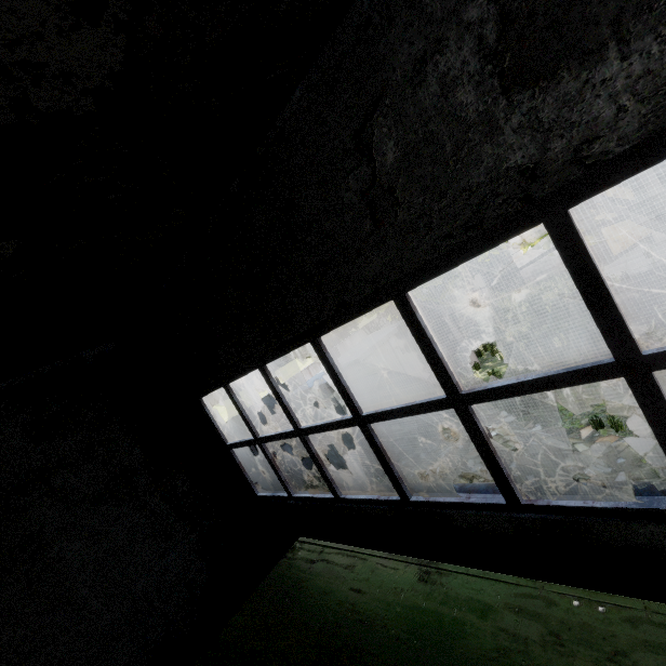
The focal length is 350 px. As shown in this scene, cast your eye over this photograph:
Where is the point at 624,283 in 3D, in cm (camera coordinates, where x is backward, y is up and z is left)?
(-1505, 210, -1261)

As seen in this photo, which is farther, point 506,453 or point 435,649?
point 506,453

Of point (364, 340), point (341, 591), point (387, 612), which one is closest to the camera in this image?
point (387, 612)

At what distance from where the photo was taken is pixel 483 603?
2.25m

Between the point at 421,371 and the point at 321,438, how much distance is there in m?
4.78

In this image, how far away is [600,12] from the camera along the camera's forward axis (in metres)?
1.76

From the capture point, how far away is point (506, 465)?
327cm

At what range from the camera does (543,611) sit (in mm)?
2027

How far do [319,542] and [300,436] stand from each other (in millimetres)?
1537

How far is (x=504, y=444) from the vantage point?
24.8ft

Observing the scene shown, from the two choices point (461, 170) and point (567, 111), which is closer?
point (567, 111)

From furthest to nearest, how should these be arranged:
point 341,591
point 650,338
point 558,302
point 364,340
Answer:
point 558,302 → point 364,340 → point 650,338 → point 341,591

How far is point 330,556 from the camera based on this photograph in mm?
3499

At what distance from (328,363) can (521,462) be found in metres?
5.44

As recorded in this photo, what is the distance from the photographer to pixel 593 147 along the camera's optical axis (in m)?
1.96

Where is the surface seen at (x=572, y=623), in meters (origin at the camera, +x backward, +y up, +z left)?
(-1.90, -1.60, -1.31)

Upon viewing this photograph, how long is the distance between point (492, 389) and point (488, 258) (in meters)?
5.75

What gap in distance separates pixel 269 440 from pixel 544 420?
7.45m

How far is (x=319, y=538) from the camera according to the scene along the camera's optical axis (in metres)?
5.92

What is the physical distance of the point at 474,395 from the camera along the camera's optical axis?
308 cm

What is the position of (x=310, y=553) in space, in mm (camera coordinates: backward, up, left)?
(-3718, -2378, 238)

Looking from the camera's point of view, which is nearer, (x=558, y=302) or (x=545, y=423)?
(x=545, y=423)

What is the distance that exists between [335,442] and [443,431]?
3.56 meters
